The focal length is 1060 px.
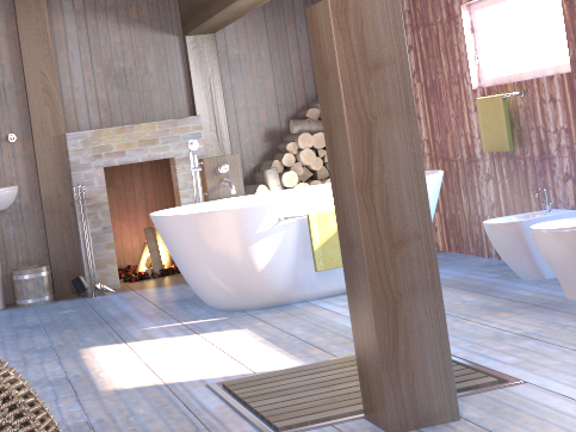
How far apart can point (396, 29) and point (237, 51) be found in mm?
5555

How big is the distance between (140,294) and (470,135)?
8.95 ft

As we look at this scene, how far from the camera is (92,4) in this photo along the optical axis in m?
8.65

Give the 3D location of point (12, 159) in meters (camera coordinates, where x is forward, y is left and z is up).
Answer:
(8.51, 2.24, 0.46)

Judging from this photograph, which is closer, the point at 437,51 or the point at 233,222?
the point at 233,222

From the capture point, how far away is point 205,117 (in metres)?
8.87

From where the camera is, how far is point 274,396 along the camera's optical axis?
4311 millimetres

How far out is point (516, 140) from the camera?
22.2 feet

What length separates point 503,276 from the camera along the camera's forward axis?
258 inches

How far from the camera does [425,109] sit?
26.4ft

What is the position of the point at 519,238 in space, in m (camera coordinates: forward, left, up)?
(6.13, -1.32, -0.12)

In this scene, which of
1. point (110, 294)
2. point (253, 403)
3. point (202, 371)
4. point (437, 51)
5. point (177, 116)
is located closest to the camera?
point (253, 403)

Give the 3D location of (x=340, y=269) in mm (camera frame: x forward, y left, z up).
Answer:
(6582, -321, -322)

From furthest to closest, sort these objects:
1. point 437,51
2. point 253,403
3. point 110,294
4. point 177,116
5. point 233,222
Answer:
point 177,116, point 110,294, point 437,51, point 233,222, point 253,403

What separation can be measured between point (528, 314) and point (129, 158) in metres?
4.21

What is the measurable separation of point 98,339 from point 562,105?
304 cm

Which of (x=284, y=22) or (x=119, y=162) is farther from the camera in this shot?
(x=284, y=22)

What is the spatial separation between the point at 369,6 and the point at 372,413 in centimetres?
141

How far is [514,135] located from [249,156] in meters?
2.90

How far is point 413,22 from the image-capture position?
7990 millimetres

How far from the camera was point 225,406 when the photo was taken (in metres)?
4.30

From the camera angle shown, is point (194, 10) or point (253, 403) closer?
point (253, 403)

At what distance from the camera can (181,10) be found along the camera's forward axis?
8748 mm
